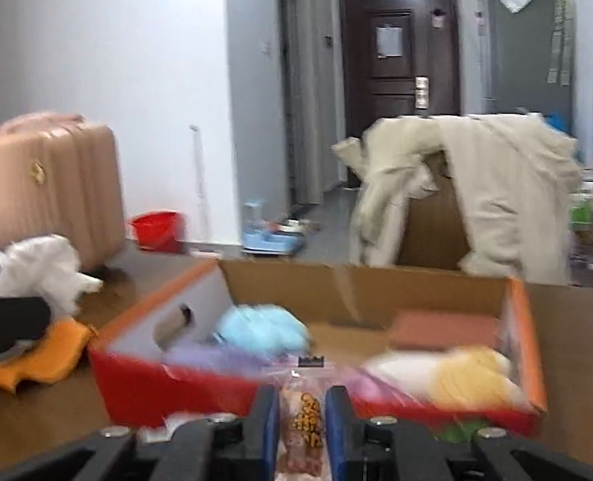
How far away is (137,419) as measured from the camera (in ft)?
1.190

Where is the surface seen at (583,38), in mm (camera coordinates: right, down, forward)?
(1504, -1104, 2165)

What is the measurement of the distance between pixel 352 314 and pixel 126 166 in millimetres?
2959

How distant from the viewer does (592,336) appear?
0.458m

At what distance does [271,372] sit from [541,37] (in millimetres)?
2882

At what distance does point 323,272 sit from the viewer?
0.518 m

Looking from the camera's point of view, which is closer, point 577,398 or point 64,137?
point 577,398

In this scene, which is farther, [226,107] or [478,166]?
[226,107]

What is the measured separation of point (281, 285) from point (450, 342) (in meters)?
0.199

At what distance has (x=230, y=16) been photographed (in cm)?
272.0

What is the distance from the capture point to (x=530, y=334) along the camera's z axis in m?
0.339

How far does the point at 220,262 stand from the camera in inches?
21.77

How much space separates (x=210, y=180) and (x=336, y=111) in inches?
82.94

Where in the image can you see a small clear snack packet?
(305,433)

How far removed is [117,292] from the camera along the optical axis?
65.6 centimetres

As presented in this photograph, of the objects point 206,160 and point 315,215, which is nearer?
point 206,160

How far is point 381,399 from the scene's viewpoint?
290 millimetres

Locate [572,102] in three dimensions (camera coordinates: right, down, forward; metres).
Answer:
(1.615, -0.844, 2.541)

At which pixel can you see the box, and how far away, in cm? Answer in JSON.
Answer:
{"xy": [193, 382], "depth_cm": 32.3}
